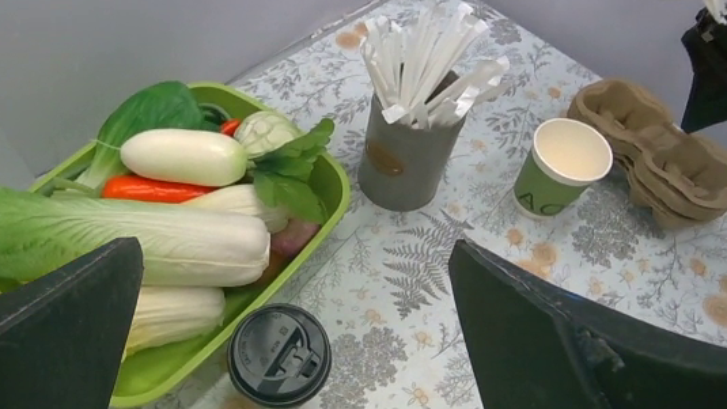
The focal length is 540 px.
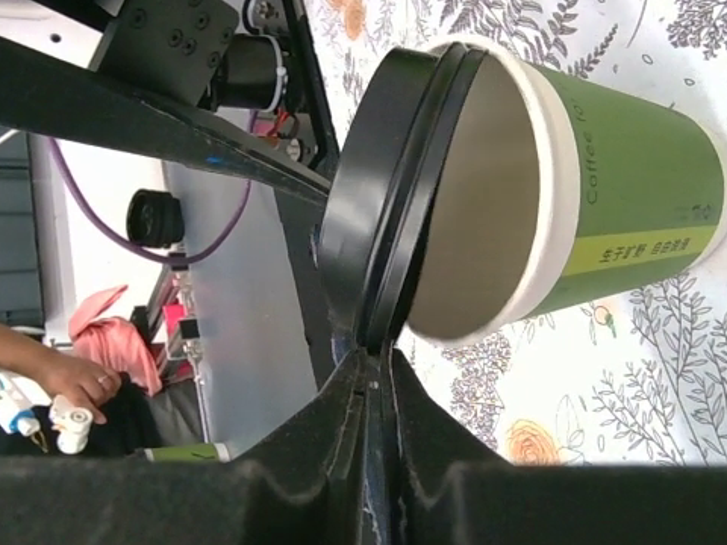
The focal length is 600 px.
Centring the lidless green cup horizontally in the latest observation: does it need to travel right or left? left
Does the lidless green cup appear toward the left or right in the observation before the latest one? right
